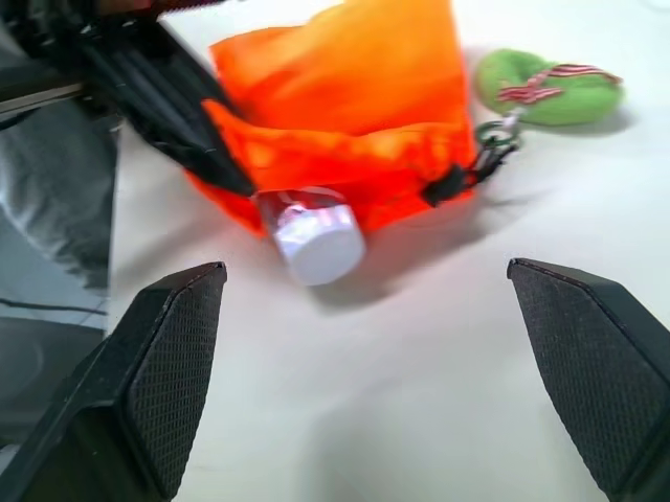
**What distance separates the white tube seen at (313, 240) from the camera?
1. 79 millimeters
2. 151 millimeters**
2

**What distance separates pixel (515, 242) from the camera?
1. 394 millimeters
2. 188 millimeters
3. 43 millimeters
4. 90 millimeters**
2

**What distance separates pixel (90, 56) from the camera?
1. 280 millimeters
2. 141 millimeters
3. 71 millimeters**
2

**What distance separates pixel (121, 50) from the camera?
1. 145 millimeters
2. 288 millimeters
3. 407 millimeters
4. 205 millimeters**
1

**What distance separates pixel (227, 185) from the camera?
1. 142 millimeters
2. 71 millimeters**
1

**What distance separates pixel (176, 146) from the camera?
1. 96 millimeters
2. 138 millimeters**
2

